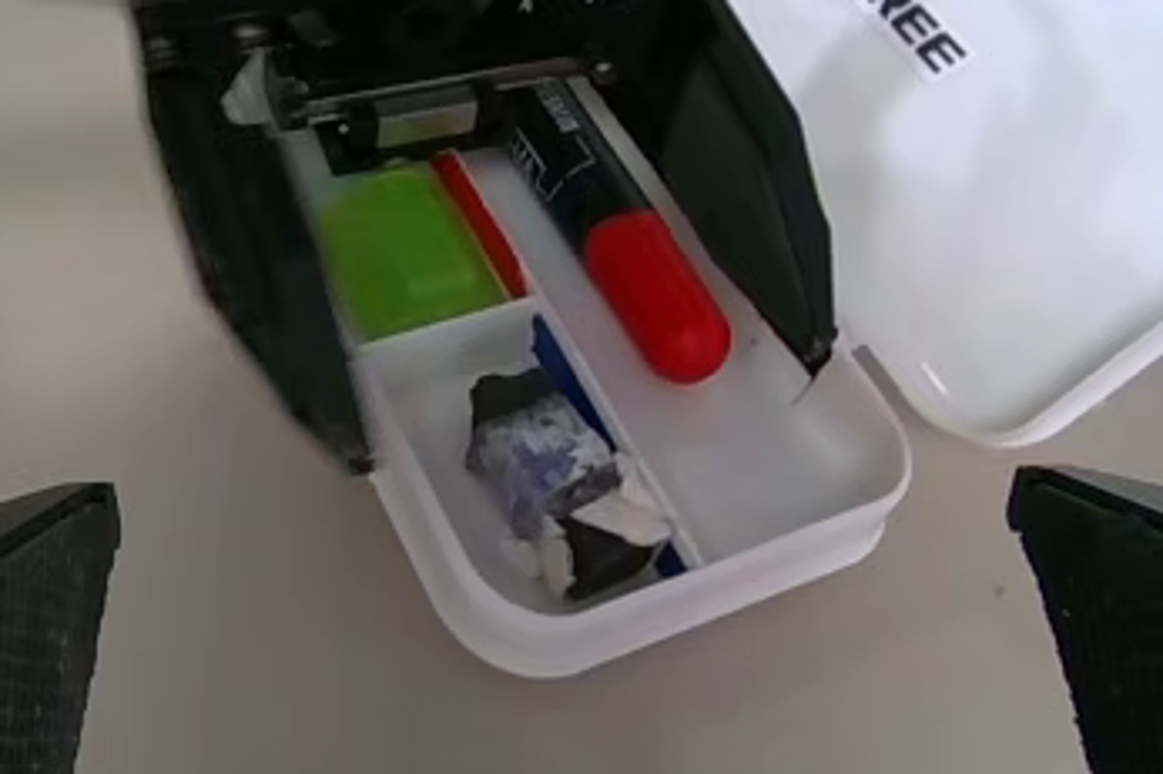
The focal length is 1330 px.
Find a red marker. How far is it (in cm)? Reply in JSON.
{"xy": [635, 263], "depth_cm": 24.5}
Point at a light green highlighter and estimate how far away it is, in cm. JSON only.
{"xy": [403, 256], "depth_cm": 24.2}
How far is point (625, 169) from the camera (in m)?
0.258
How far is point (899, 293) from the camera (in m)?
0.244
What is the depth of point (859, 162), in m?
0.251
